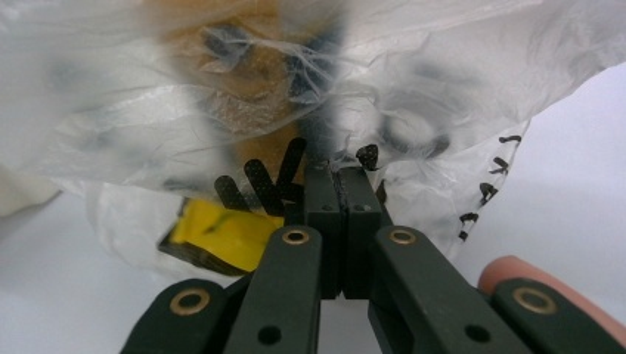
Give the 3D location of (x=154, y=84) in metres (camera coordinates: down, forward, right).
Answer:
(-0.026, 0.090, -0.044)

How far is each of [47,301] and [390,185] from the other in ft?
0.566

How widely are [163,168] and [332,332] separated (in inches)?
3.65

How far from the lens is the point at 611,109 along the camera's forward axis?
0.711 ft

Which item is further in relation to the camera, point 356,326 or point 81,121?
point 356,326

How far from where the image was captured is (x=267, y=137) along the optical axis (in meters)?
0.098

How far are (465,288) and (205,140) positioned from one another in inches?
3.09

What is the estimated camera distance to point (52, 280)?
6.47 inches

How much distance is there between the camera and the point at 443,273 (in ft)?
0.199

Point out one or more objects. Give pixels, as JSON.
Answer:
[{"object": "printed film", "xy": [412, 148]}]

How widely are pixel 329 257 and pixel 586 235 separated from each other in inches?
5.72

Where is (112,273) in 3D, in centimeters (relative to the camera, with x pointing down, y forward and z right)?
(5.0, 16.3, -10.2)

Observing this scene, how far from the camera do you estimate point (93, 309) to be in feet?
0.493

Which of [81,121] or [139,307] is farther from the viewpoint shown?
[139,307]

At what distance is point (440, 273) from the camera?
0.061 meters

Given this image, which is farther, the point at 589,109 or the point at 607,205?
the point at 589,109

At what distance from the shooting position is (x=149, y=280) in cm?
15.6

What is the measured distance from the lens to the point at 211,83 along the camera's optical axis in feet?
0.293
